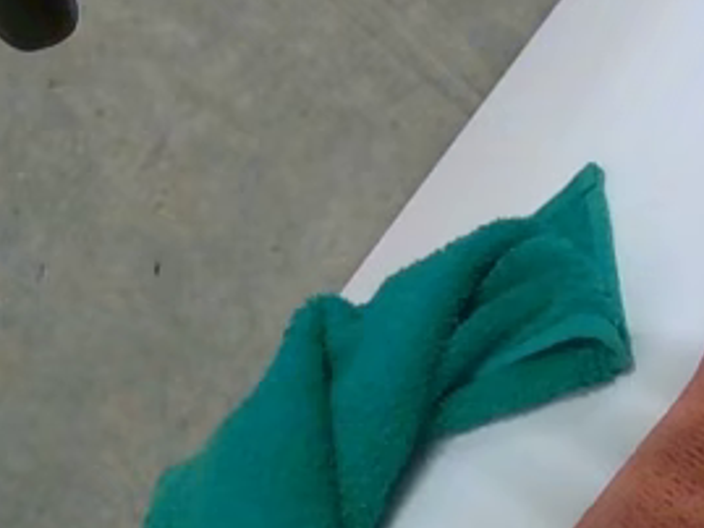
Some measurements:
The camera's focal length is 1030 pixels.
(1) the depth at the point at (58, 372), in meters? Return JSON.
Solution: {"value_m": 0.620}
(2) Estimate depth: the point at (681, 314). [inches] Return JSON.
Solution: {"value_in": 12.2}
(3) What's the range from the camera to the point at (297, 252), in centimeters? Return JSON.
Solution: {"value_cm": 65.0}
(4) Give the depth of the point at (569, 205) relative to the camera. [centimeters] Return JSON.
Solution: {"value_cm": 41.1}
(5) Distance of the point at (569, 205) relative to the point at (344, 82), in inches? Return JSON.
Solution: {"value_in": 10.6}
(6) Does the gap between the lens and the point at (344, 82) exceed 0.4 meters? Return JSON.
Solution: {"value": true}
